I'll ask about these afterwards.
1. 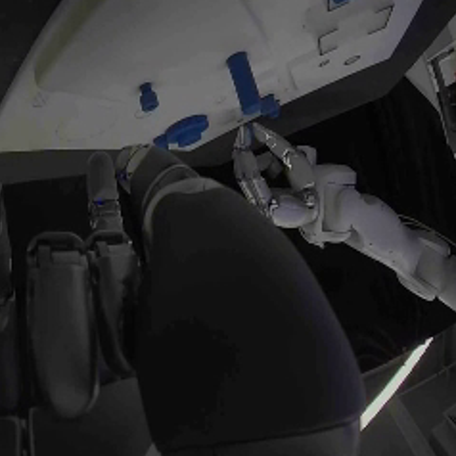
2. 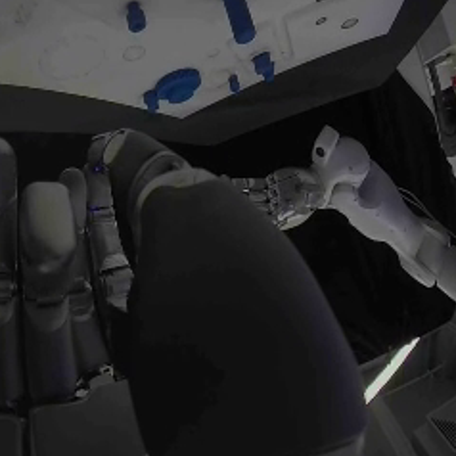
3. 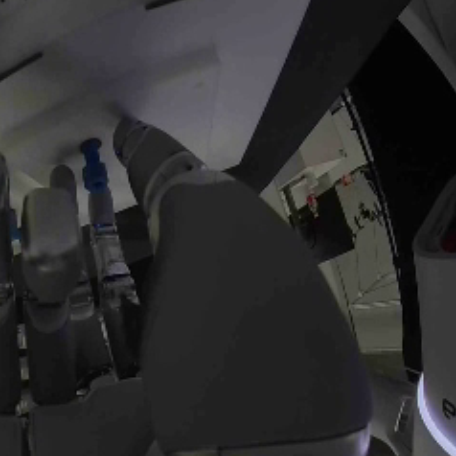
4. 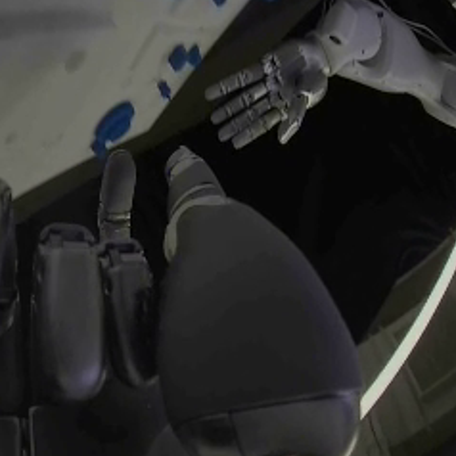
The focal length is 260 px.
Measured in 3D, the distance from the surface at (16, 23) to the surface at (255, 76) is 30 centimetres.
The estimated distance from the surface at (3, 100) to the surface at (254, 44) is 42 centimetres.
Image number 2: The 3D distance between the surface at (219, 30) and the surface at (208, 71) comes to 9 centimetres.
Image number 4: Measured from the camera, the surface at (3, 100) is 10 centimetres away.
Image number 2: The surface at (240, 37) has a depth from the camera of 16 centimetres.
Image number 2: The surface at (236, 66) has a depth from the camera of 32 centimetres.
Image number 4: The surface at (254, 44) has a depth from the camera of 42 centimetres.
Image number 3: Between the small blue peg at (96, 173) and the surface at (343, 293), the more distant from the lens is the surface at (343, 293).
